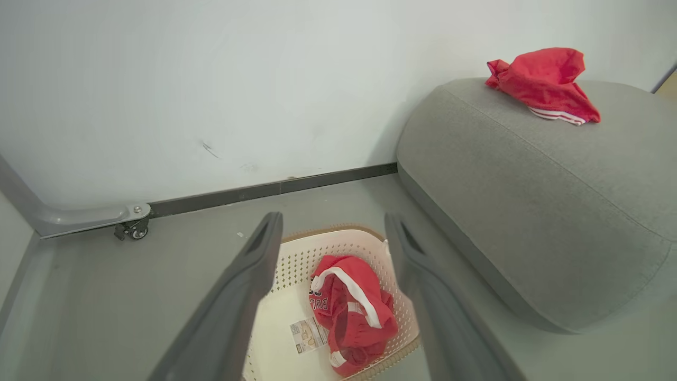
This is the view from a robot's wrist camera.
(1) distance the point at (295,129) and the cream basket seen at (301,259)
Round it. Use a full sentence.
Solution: Measured in 3D, the distance from the point at (295,129) to the cream basket seen at (301,259) is 0.31 m.
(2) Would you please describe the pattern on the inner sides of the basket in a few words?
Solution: Rows of small holes
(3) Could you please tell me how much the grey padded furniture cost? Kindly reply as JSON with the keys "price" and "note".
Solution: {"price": null, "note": "The price can't be told from the photo."}
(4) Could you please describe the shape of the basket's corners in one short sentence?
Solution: The basket's corners are rounded.
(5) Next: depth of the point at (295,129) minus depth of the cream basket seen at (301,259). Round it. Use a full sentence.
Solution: The point at (295,129) is more remote from the camera than the cream basket seen at (301,259) by 0.13 m.
